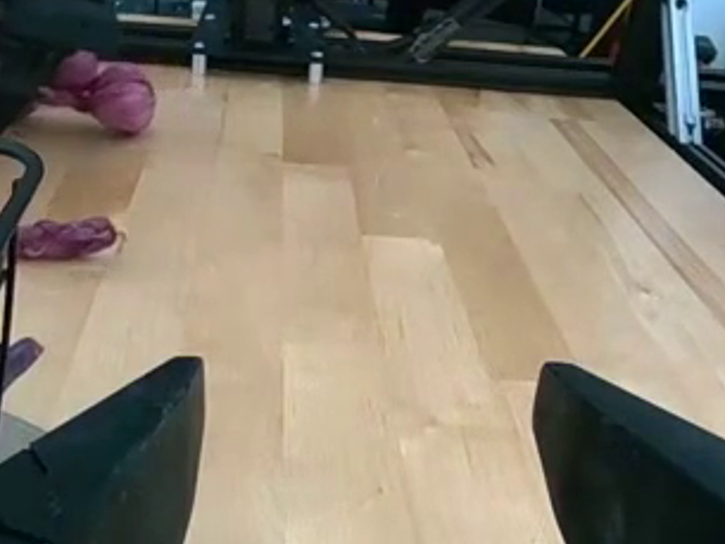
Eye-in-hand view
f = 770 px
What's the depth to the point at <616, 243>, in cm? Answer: 50.1 centimeters
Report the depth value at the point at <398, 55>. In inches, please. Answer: 30.1 inches
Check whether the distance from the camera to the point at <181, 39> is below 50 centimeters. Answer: No
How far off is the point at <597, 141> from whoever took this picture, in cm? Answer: 66.4 centimeters
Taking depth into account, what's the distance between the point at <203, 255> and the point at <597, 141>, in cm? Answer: 38.7 centimeters
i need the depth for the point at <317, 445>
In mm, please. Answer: 311 millimeters
